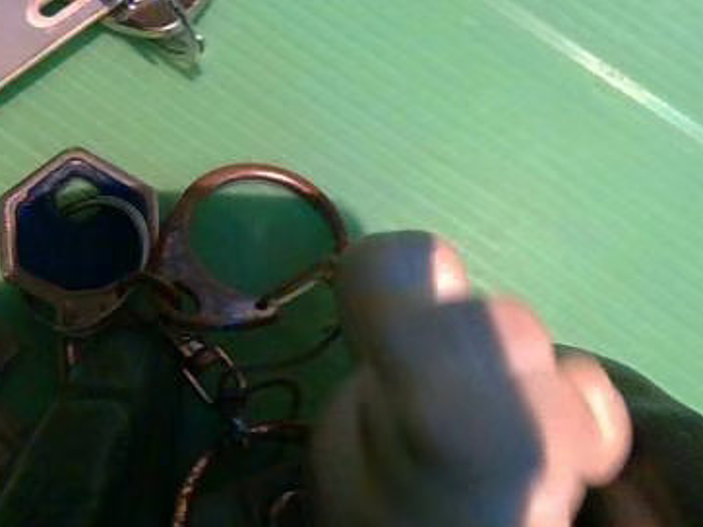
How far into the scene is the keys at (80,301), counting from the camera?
3.8 in.
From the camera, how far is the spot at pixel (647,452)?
2.8 in.
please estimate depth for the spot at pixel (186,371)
4.0 in.
